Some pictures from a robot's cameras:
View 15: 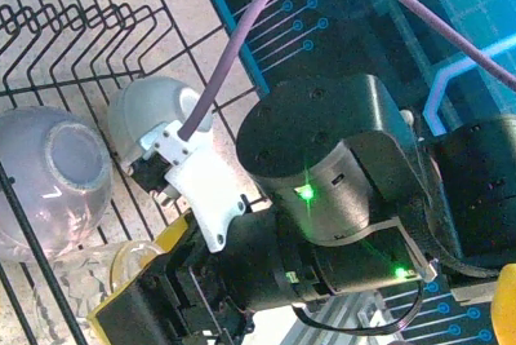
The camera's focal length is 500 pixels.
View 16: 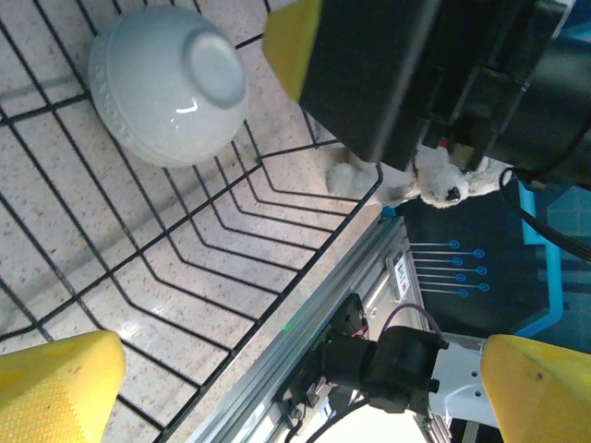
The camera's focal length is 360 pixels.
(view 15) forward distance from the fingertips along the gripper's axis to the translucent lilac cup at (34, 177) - 19.6 cm
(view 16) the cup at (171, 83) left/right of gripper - left
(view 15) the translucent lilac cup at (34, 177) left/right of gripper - left
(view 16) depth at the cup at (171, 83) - 21.6 cm
